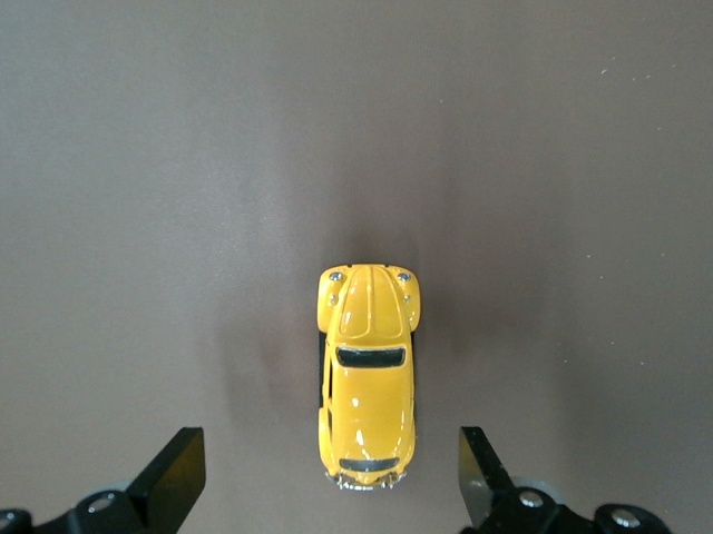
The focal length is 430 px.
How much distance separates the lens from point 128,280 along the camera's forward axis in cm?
20.5

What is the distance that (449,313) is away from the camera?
0.218 m

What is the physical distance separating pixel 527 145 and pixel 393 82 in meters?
0.072

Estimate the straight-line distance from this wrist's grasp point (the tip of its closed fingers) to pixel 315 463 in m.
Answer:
0.068

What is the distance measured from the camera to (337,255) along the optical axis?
0.211m

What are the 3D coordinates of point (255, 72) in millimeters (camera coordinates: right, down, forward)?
(-49, -93, 201)

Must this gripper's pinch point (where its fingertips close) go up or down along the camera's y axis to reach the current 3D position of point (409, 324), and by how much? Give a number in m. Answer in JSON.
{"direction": "up", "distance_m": 0.038}

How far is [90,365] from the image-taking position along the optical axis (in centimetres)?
20.8

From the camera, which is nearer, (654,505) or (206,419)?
(206,419)

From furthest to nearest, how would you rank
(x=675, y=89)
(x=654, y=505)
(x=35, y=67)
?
(x=654, y=505) > (x=675, y=89) > (x=35, y=67)

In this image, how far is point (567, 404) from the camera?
226mm

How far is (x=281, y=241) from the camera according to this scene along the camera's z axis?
0.209 m

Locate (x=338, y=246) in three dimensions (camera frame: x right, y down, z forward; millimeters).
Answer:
(-11, -12, 211)

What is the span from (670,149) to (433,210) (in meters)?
0.125

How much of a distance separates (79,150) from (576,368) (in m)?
0.267

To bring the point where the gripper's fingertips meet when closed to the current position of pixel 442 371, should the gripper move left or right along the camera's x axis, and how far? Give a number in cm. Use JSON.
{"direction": "right", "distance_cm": 5.3}

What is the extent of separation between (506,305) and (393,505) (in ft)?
0.394

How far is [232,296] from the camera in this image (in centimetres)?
20.9

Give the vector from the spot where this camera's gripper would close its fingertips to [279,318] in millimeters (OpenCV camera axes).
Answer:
(-29, -39, 48)

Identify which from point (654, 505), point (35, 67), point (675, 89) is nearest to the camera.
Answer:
point (35, 67)

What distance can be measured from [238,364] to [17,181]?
133 mm

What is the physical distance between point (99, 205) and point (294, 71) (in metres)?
0.111

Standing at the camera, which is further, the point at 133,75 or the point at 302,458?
the point at 302,458

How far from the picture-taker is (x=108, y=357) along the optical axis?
208mm

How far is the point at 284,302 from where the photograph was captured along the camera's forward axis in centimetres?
21.1

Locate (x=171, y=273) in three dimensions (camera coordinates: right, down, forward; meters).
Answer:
(-0.091, 0.001, 0.206)
